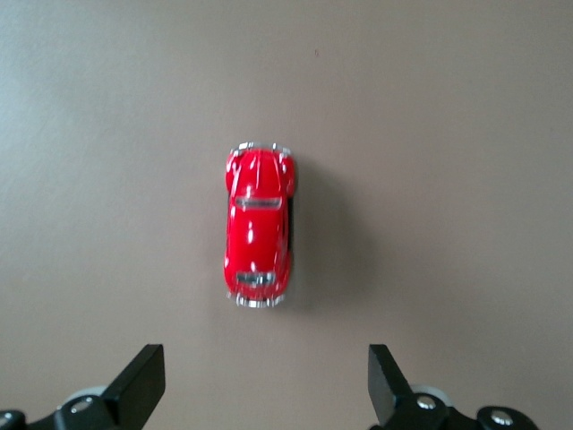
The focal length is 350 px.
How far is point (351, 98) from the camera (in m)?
0.253
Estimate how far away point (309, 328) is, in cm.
26.2
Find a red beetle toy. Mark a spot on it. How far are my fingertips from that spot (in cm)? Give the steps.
Where the fingertips would meet: at (267, 350), depth: about 16.4 cm
Red beetle toy: at (258, 224), depth: about 20.8 cm
Ahead = object depth - fingertip depth = 20.8 - 16.4 = 4.4 cm
Right of the fingertips: about -0.8 cm
Down from the fingertips: about -5.9 cm
Total distance = sqrt(ahead^2 + right^2 + down^2) = sqrt(4.4^2 + (-0.8)^2 + (-5.9)^2) = 7.4 cm
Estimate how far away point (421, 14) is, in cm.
25.2
